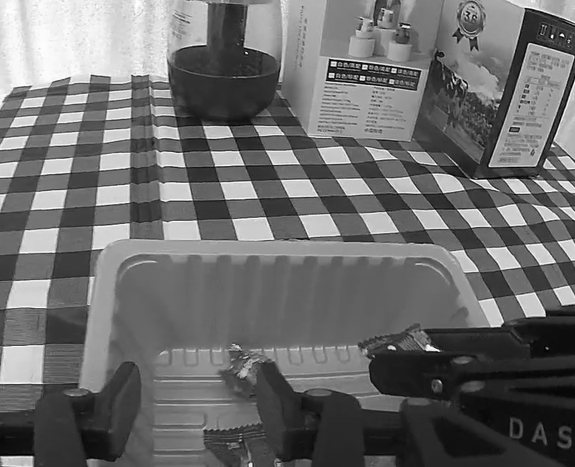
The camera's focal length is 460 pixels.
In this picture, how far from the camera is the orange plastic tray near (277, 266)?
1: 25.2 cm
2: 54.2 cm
1: 25.2 cm
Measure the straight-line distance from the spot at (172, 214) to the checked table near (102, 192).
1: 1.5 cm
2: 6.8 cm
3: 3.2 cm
2: 6.8 cm
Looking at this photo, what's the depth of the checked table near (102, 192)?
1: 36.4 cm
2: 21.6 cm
1: 36.4 cm
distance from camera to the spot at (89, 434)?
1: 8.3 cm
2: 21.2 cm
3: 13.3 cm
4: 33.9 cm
1: 8.3 cm
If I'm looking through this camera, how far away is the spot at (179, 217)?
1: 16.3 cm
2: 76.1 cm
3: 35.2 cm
3: 35.2 cm
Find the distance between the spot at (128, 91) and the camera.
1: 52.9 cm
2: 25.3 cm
1: 52.9 cm
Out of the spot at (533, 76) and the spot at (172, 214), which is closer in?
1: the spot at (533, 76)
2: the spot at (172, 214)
2: the spot at (172, 214)
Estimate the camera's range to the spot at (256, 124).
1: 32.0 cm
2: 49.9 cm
2: 49.9 cm
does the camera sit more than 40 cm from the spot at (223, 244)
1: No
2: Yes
1: No
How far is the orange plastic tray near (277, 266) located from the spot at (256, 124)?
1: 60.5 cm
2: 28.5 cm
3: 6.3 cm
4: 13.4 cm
2: 28.5 cm
